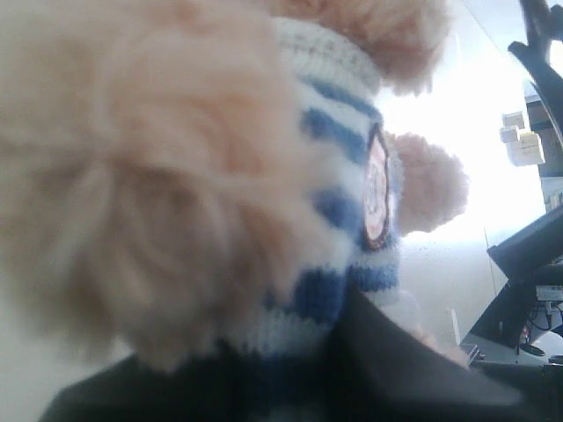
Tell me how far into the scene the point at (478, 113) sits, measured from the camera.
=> Around 107.8 centimetres.
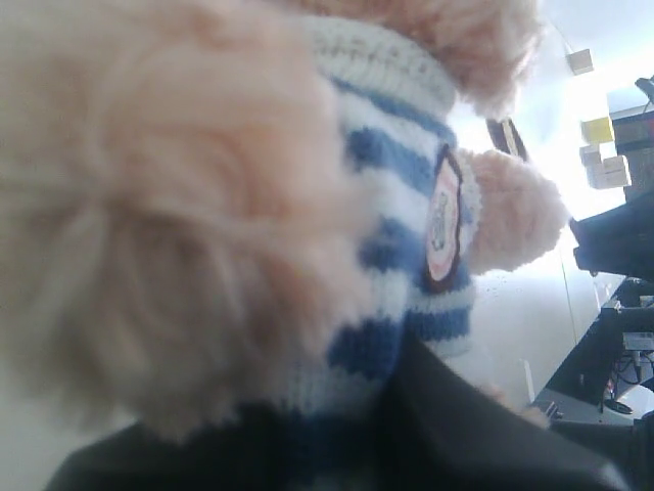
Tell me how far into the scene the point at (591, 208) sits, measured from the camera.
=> Around 111.7 centimetres.
